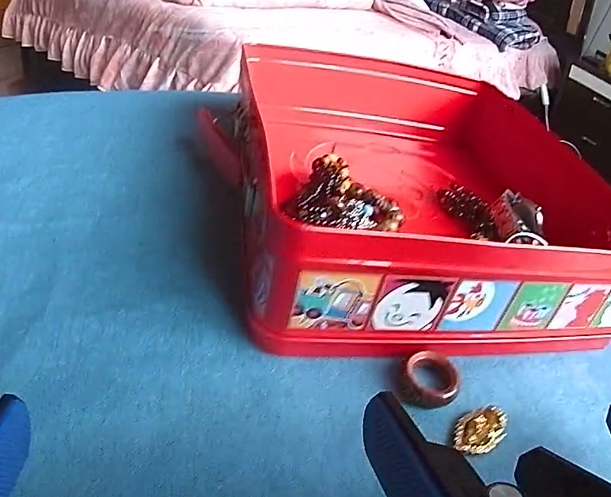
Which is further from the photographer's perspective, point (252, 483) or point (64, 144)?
point (64, 144)

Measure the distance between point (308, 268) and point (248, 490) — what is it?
3.22 inches

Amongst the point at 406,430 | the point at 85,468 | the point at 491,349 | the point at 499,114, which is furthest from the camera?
the point at 499,114

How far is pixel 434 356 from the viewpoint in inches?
8.29

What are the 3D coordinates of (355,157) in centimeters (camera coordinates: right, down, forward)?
(4.0, -6.9, 37.1)

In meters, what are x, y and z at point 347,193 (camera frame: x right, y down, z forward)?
(0.027, -0.034, 0.308)

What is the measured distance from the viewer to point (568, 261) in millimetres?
196

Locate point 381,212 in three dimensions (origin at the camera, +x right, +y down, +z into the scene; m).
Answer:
(0.046, -0.021, 0.289)

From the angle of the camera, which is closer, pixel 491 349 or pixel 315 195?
pixel 491 349

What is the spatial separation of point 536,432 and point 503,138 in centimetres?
25.7

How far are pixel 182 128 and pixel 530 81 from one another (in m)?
1.908

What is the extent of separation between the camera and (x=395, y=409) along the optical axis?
0.346 ft

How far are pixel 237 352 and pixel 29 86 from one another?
7.043ft

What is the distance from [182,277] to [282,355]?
6.5 cm

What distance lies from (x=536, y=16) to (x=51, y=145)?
2.494 m

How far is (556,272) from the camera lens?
199 mm

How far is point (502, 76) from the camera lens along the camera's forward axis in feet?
5.329

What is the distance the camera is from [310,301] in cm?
18.7

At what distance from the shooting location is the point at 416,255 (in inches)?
7.10

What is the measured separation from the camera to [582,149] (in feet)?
6.189

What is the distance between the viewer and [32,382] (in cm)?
16.5

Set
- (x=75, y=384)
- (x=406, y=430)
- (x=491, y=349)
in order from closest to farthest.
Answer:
(x=406, y=430) < (x=75, y=384) < (x=491, y=349)

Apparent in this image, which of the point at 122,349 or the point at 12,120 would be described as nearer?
the point at 122,349
